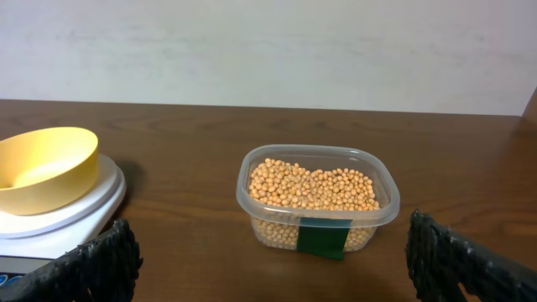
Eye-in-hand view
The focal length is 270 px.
Q: Say the tub at [368, 181] is blown rightward. Does it drift toward the edge or the middle of the image?
A: The edge.
Q: To nudge the beans at [315, 186] with the gripper, which way should the gripper head, right or left, from the camera's view?
A: Right.
